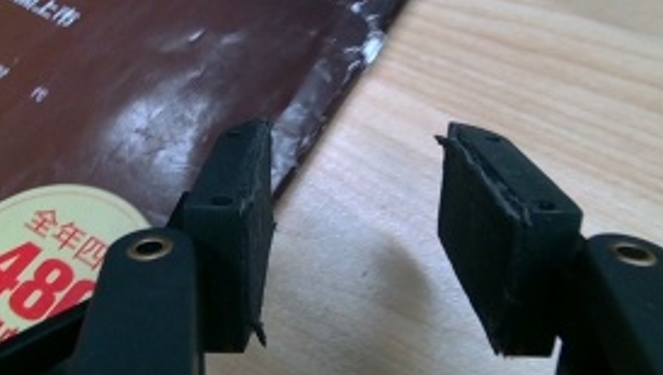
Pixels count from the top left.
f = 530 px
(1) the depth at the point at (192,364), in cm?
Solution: approx. 5 cm
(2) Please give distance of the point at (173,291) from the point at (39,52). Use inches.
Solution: approx. 4 in
